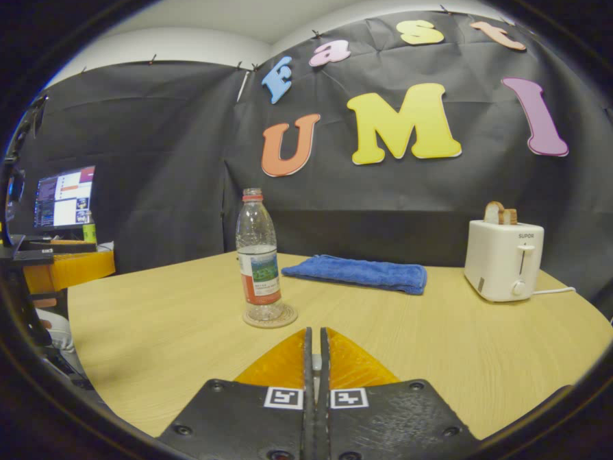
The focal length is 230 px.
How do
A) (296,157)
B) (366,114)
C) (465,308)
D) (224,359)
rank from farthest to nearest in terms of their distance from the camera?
(296,157), (366,114), (465,308), (224,359)

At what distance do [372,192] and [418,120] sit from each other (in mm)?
313

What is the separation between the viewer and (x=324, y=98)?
78.3 cm

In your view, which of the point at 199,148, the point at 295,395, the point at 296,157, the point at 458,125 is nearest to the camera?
the point at 295,395

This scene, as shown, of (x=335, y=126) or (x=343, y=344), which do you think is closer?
(x=343, y=344)

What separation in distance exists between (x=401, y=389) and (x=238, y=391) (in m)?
0.065

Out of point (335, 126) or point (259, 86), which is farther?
point (259, 86)

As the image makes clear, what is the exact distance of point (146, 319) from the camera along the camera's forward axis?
279 mm

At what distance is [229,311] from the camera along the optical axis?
0.351 metres

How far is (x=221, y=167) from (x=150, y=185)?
1.396 ft

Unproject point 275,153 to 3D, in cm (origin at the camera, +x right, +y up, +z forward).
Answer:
(-14.5, 39.6, 94.7)

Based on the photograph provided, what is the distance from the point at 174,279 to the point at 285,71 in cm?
128.3

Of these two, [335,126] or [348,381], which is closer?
[348,381]

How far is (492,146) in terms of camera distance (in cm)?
38.5

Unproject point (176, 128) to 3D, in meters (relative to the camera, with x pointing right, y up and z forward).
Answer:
(-0.746, 0.650, 0.950)

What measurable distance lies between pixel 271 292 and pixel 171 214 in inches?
37.07

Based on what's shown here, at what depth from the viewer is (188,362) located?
19.1 centimetres

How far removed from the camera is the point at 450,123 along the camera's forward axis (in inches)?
18.32

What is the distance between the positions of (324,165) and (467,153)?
505 mm

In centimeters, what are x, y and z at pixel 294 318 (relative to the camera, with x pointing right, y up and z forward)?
(-2.1, -16.0, 32.3)

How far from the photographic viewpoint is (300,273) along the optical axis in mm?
547

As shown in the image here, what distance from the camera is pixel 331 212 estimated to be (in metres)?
0.760

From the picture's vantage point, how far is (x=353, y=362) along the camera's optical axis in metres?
0.092
